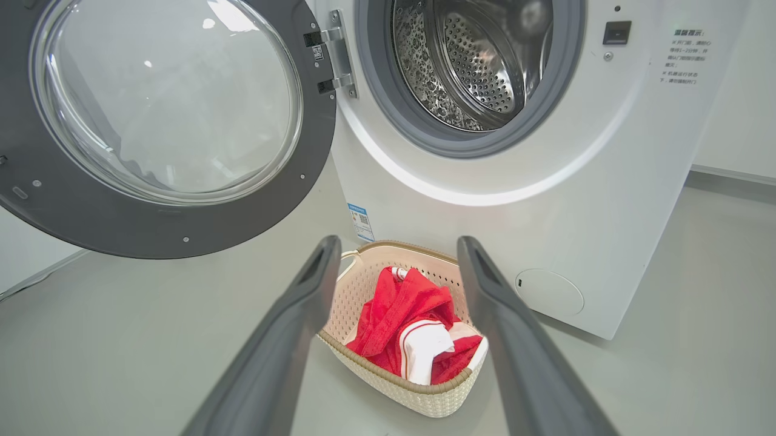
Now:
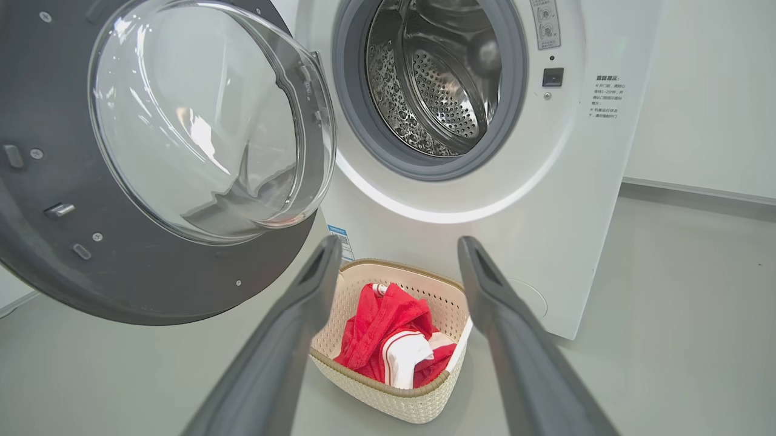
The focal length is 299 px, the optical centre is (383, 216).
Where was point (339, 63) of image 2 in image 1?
[362, 23]
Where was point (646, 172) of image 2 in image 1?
[703, 157]
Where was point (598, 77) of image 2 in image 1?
[676, 32]
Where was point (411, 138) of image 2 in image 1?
[439, 112]
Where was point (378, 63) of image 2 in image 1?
[406, 28]
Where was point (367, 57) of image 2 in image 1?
[393, 15]
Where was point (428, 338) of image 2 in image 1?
[449, 328]
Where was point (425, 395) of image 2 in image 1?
[443, 393]
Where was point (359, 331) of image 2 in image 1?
[376, 316]
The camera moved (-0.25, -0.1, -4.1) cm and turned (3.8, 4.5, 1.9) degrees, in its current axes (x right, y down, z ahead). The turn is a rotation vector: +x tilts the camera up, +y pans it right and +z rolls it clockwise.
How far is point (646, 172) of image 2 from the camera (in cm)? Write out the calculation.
Same point in image 1: (703, 157)
Lens distortion: too large to triangulate
Depth ≈ 84.3 cm
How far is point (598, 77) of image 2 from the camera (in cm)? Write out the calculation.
Same point in image 1: (676, 32)
Lens distortion: too large to triangulate
Depth ≈ 30.6 cm
